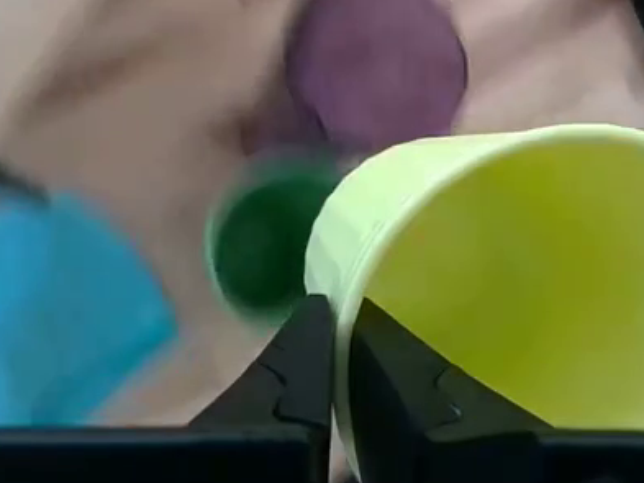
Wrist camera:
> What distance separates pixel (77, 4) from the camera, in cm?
Estimated at 33.2 centimeters.
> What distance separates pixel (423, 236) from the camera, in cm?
Estimated at 15.4 centimeters.
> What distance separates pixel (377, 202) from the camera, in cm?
Estimated at 10.4 centimeters.
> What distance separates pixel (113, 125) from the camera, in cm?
Estimated at 33.9 centimeters.
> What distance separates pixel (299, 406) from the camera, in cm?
Estimated at 6.3 centimeters.
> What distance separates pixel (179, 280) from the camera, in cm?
Estimated at 35.2 centimeters.
